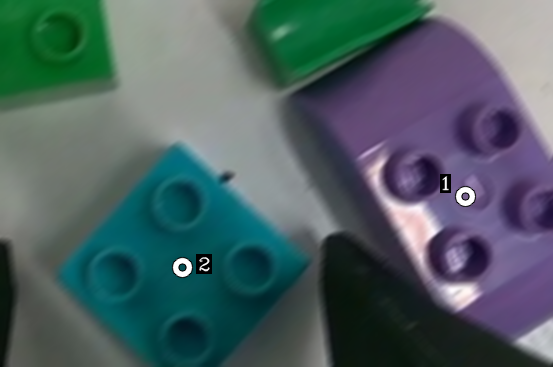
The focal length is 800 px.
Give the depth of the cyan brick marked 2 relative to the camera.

5.3 inches.

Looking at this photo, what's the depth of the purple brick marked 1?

5.4 inches.

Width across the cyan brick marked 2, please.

1.2 inches.

